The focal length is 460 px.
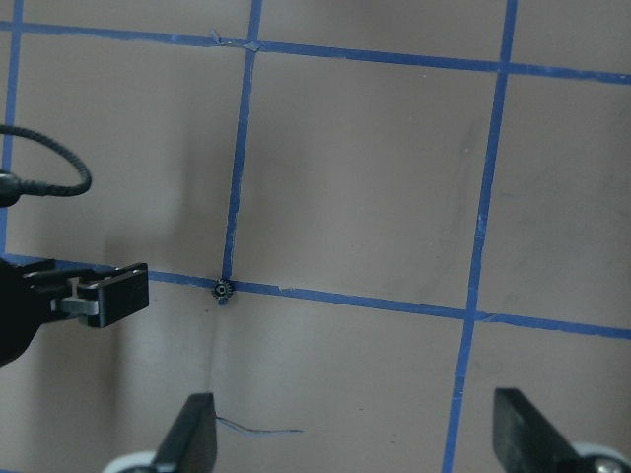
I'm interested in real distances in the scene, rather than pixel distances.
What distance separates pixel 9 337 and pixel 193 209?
21.0 centimetres

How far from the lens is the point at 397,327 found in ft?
1.494

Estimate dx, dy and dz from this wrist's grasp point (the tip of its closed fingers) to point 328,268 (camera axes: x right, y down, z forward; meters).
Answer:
(-0.001, -0.026, 0.296)

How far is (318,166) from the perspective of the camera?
1.481 feet

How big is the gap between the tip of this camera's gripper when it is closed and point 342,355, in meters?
0.307

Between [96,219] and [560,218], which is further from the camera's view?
[96,219]

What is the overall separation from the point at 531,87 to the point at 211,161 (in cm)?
31.7

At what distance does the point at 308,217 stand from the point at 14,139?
1.032ft

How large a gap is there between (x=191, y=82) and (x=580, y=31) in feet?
1.227

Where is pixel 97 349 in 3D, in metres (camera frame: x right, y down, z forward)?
(-0.230, 0.118, 0.477)

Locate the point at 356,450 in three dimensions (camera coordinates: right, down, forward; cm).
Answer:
(3.9, 21.8, 46.5)

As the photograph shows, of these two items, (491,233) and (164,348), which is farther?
(164,348)

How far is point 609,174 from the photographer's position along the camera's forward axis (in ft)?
1.422

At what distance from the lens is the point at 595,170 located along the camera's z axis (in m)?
0.434

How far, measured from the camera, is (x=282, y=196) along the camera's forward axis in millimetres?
455

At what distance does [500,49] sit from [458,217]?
6.41 inches

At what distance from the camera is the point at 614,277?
43.8 cm

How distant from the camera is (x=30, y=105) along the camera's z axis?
46.8cm

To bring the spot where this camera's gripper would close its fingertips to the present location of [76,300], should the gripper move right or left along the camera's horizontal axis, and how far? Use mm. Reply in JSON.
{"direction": "left", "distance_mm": 183}

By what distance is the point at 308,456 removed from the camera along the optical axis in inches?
18.47

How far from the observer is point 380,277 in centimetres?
45.4

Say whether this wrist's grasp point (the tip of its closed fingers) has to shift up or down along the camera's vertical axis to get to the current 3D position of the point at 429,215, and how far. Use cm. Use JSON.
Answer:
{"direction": "up", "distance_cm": 7.8}

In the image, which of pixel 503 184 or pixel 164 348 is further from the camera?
pixel 164 348

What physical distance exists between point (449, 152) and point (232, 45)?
0.774ft

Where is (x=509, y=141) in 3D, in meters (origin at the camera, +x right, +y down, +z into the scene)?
(0.183, -0.091, 0.438)
